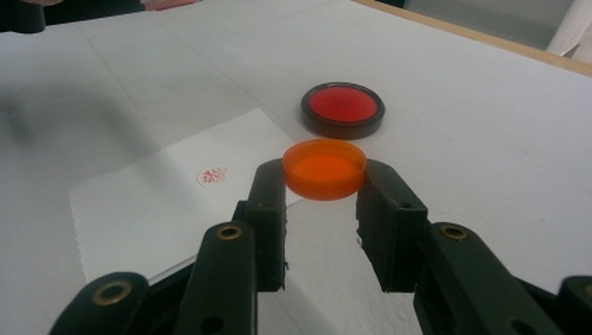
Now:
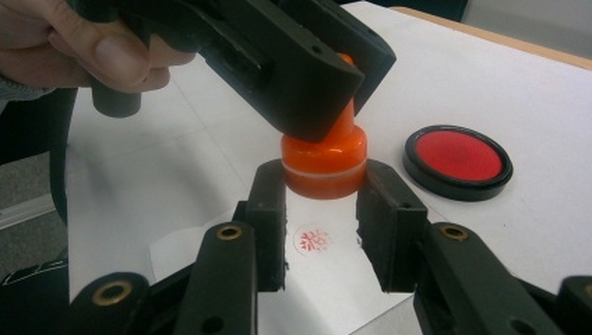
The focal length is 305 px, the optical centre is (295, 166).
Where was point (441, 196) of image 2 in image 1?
[327, 137]
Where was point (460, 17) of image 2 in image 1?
[401, 3]
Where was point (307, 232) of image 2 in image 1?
[210, 169]
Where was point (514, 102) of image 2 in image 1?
[405, 64]
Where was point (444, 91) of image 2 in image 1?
[349, 58]
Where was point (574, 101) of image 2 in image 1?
[453, 62]
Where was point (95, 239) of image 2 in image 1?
[17, 190]
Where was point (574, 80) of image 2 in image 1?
[458, 46]
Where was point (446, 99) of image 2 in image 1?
[349, 64]
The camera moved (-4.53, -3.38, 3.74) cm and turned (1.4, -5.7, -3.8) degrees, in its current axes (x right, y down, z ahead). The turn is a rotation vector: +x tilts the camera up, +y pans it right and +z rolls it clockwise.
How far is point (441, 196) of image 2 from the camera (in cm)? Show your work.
Same point in image 1: (327, 137)
Lens distortion: small
Corrected for the turn = (327, 137) rotated by (-1.4, 5.7, 3.8) degrees = (360, 147)
Shift in x = 360 - 441 = -81 px
Pixels from centre = 360 - 295 = 65 px
Depth = (focal length · move right - pixels from centre · move ahead) / shift = (305 · (-4.53) - 65 · 3.74) / (-81) = (-1381.65 - 243.1) / (-81) = -1624.75 / (-81) = 20.1 cm
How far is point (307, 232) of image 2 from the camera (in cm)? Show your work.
Same point in image 1: (210, 169)
Lens distortion: small
Corrected for the turn = (210, 169) rotated by (-1.4, 5.7, 3.8) degrees = (242, 172)
Shift in x = 242 - 307 = -65 px
Pixels from centre = 242 - 295 = -53 px
Depth = (focal length · move right - pixels from centre · move ahead) / shift = (305 · (-4.53) - (-53) · 3.74) / (-65) = (-1381.65 - (-198.22)) / (-65) = -1183.43 / (-65) = 18.2 cm
